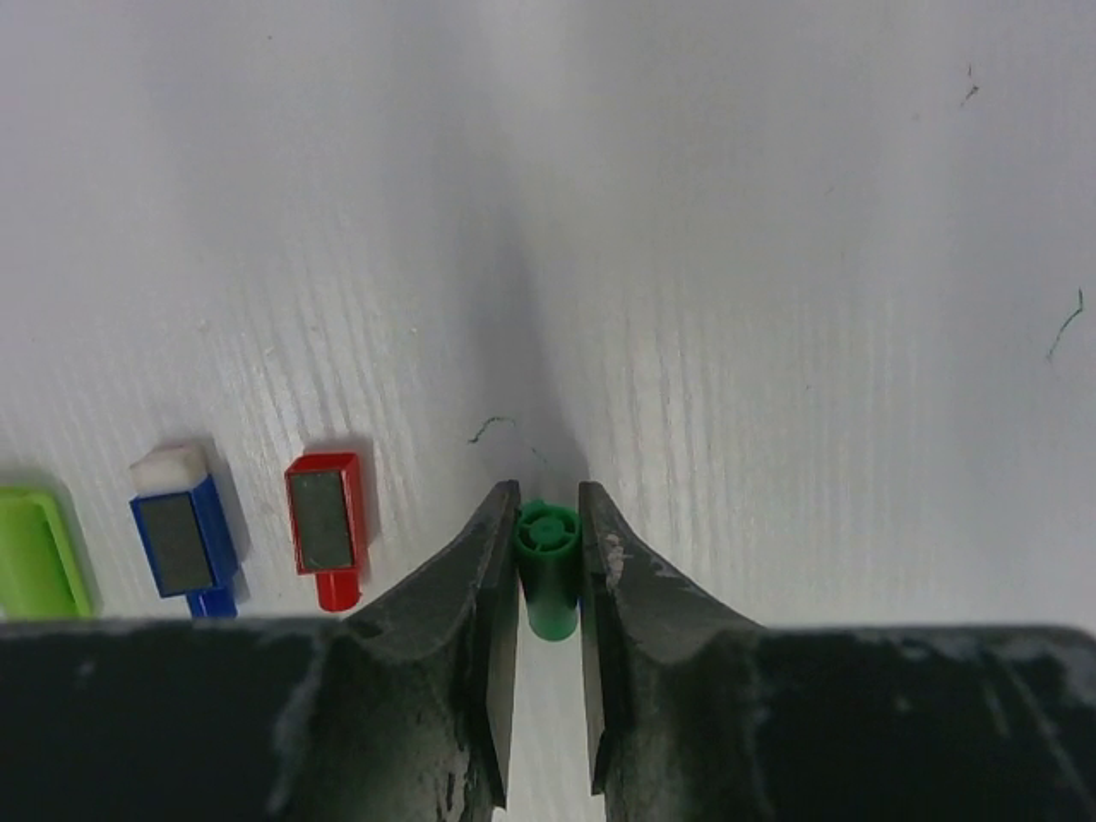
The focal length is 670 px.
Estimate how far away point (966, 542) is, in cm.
16.4
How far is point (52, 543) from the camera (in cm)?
14.0
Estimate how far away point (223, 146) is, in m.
0.13
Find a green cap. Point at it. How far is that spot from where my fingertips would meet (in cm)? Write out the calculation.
Where the fingertips would meet: at (547, 496), depth ≈ 14.9 cm
Green cap: at (545, 531), depth ≈ 12.8 cm
Ahead = object depth - fingertip depth = 12.8 - 14.9 = -2.1 cm
Right of the fingertips ≈ 0.0 cm
Down from the fingertips ≈ 0.4 cm
Distance = sqrt(ahead^2 + right^2 + down^2) = sqrt((-2.1)^2 + 0.0^2 + 0.4^2) = 2.1 cm
